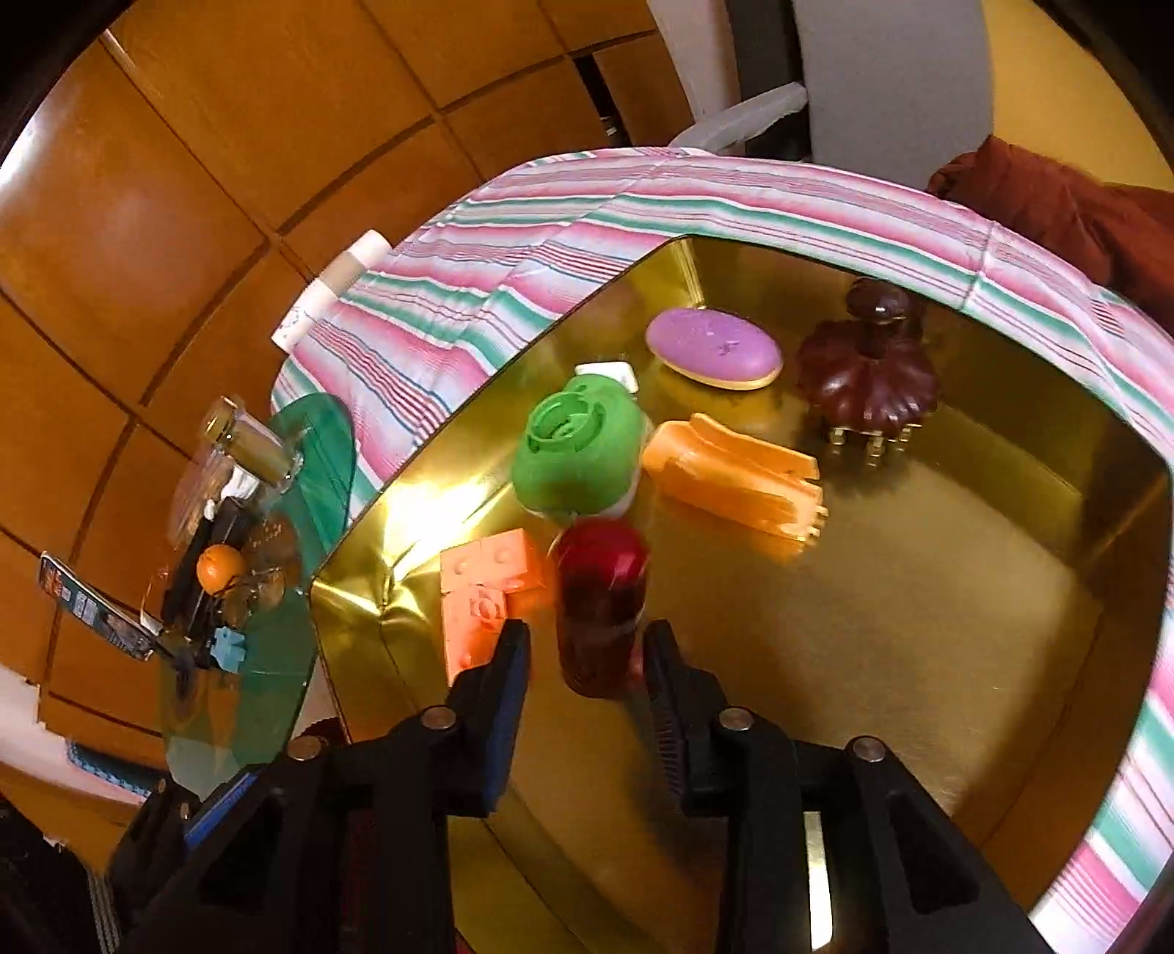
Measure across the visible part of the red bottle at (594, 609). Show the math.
Physical size: about 2.2 cm
Endpoints: (555, 609), (643, 609)
Size in pixels = 643 - 555 = 88 px
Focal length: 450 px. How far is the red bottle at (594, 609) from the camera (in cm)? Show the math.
Distance = focal length * physical size / size in pixels = 450 * 2.2 / 88 = 11.3 cm
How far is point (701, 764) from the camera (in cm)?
6.5
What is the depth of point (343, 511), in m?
0.282
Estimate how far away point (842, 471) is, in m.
0.160
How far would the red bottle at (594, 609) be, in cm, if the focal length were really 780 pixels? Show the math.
Distance = focal length * physical size / size in pixels = 780 * 2.2 / 88 = 19.5 cm
